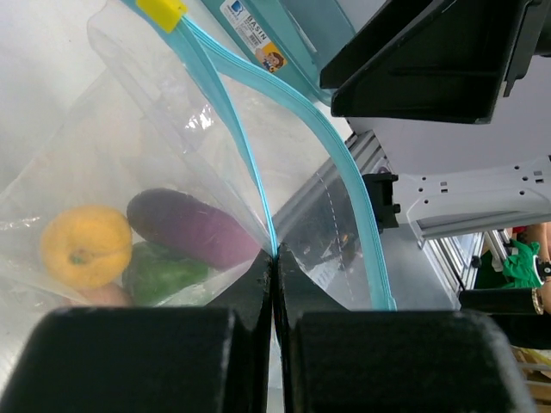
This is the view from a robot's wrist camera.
sensor-to-point (275, 26) distance:
531 millimeters
point (269, 251) depth value:
132 millimeters
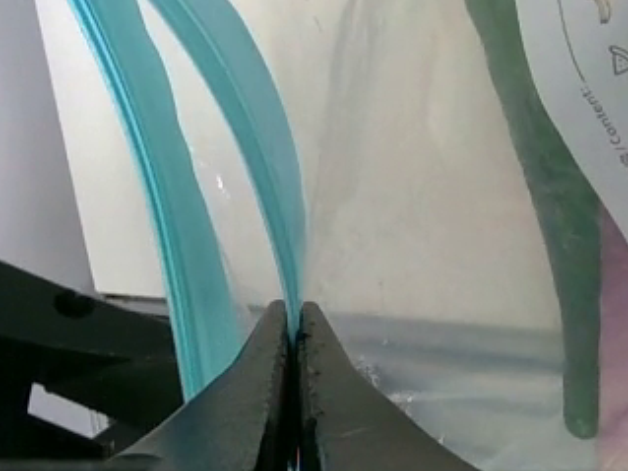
sensor-to-point (345, 38) distance:
389 millimeters
point (353, 46) depth value:
387 millimeters
